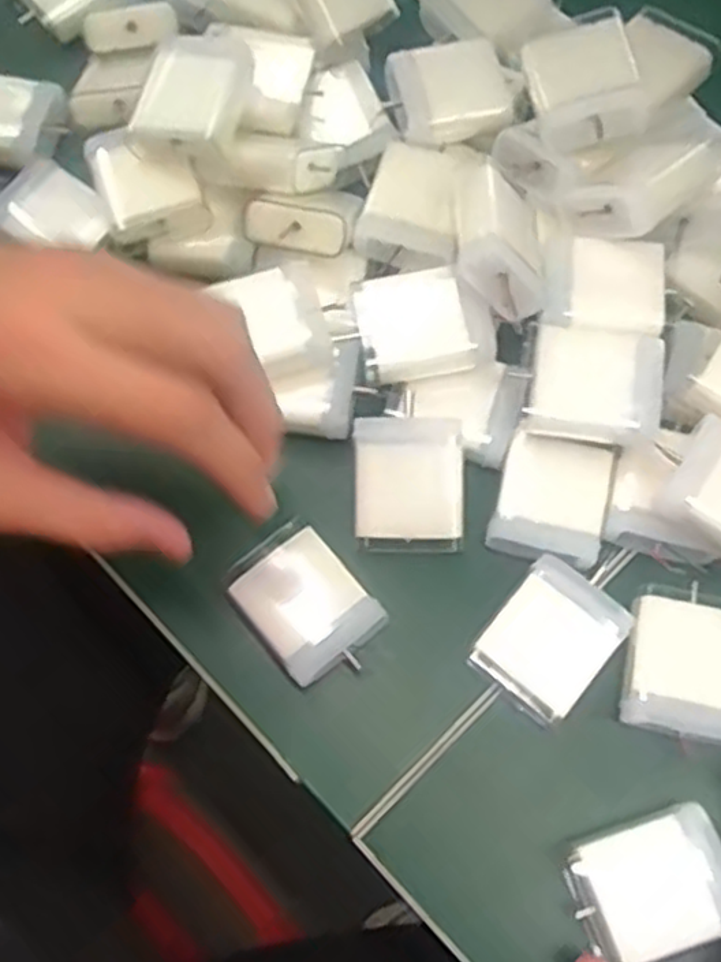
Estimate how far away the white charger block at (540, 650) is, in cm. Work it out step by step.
Opposite edges: (591, 583), (507, 693)
Actual size ~ 5.2 cm
Size in the image = sqrt((591 - 507)**2 + (693 - 583)**2) = 138 px
Focal length ~ 890 px
Distance = focal length * actual size / size in the image = 890 * 5.2 / 138 = 33.5 cm
